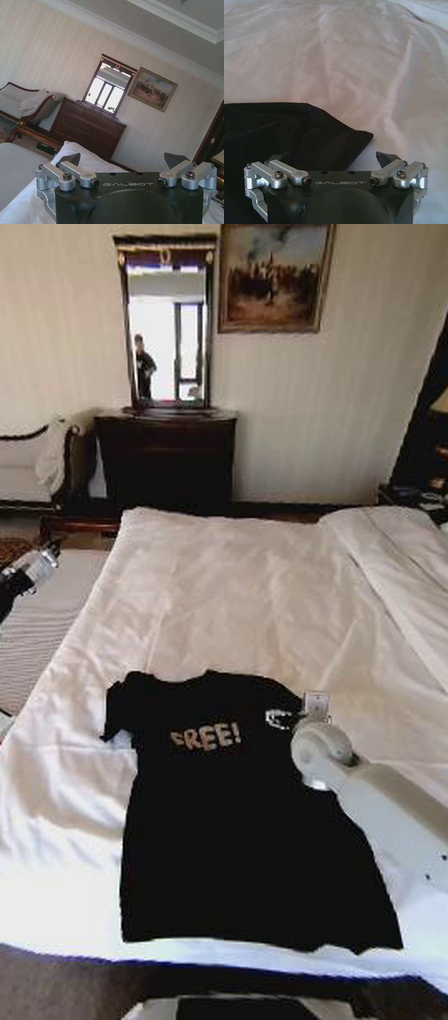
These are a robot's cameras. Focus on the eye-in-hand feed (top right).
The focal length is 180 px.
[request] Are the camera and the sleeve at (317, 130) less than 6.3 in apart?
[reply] No.
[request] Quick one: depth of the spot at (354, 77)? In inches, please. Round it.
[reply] 15 in from the camera.
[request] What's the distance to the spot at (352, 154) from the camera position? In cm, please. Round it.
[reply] I'd estimate 23 cm.
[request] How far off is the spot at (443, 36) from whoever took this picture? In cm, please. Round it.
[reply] The depth is 55 cm.
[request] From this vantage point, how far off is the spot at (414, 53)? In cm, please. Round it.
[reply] The depth is 46 cm.
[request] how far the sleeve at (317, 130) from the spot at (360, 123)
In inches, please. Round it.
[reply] They're about 3 in apart.
